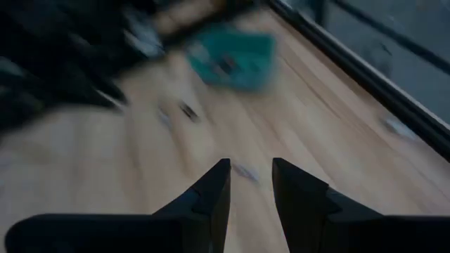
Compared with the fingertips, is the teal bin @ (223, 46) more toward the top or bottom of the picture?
Top

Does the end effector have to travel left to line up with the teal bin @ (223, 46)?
Yes

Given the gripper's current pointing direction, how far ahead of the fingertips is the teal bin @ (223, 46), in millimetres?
About 401 millimetres

